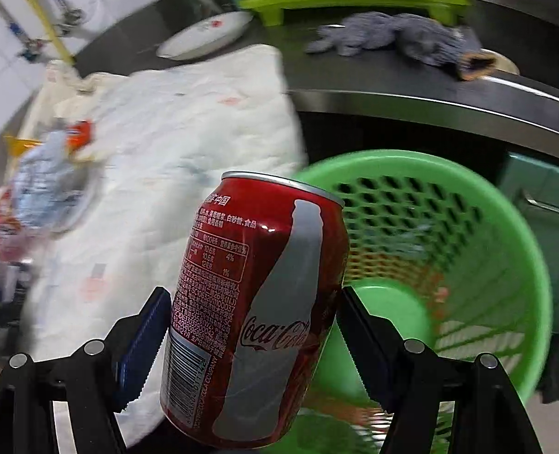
Input: Hey, which is nearer the camera, point x=312, y=219 or point x=463, y=228?
Output: point x=312, y=219
Input: Hey, which is nearer the camera, point x=157, y=262 or point x=237, y=135?
Output: point x=157, y=262
Input: Hey, which is nearer the camera, the steel counter at x=414, y=90 or point x=316, y=117?
Output: steel counter at x=414, y=90
Input: Hey, which is nearer the camera, point x=163, y=90 or point x=66, y=52?
Output: point x=163, y=90
